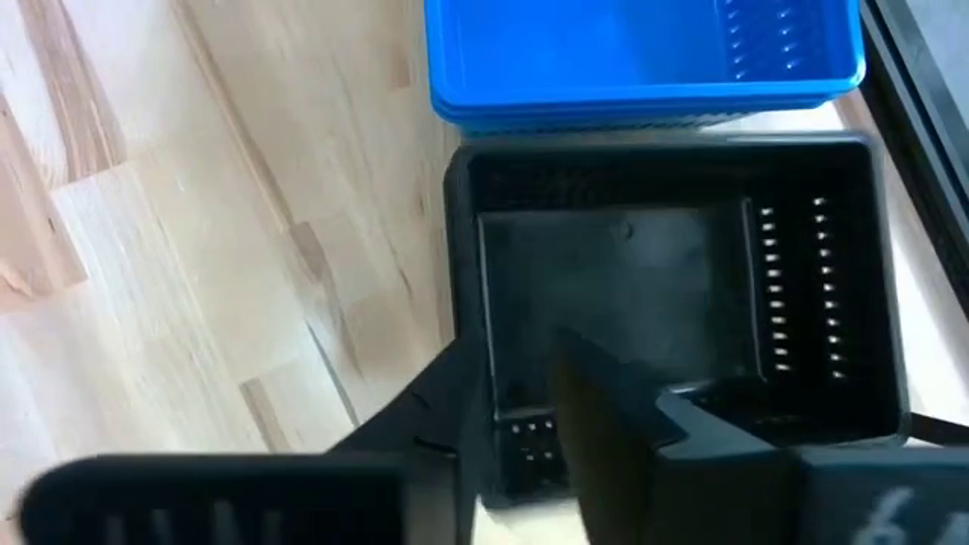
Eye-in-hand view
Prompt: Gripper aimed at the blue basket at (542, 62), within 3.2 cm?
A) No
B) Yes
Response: A

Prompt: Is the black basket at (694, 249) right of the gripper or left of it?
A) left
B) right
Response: B

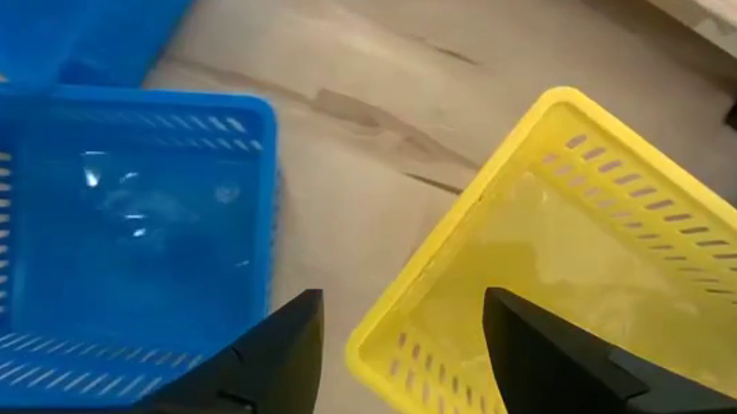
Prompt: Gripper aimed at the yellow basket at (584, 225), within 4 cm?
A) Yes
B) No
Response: B

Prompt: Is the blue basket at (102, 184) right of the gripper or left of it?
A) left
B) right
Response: A

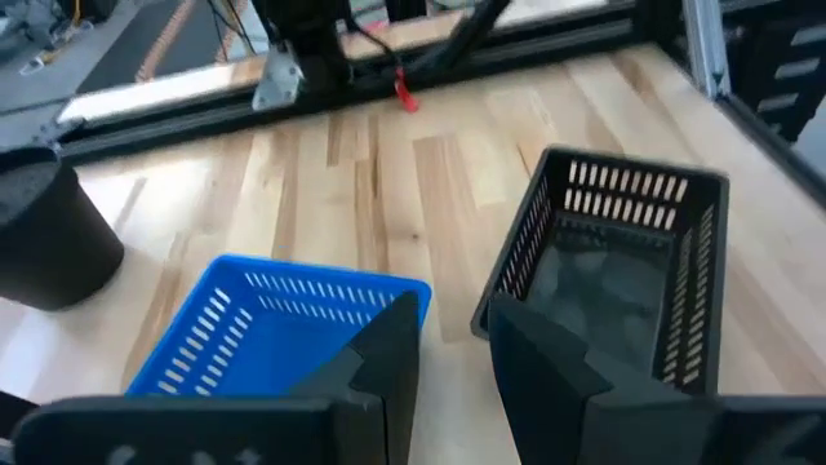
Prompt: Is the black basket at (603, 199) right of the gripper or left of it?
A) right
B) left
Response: A

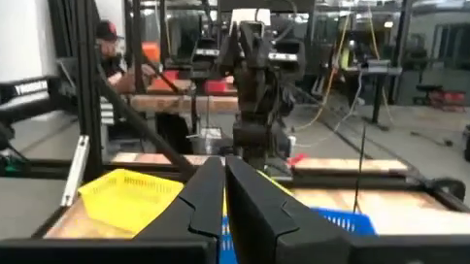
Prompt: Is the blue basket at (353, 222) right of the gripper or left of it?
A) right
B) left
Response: A

